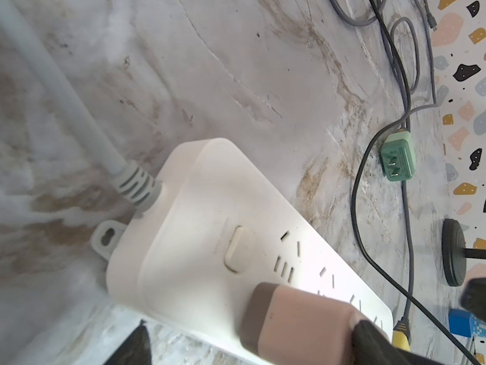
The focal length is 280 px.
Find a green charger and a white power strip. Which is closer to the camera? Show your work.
Green charger: pixel (397, 156), depth ≈ 30.6 cm
White power strip: pixel (169, 276), depth ≈ 9.4 cm
Depths: 9.4 < 30.6
Closer: white power strip
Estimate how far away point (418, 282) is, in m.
0.375
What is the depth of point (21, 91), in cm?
9.9
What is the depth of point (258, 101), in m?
0.185
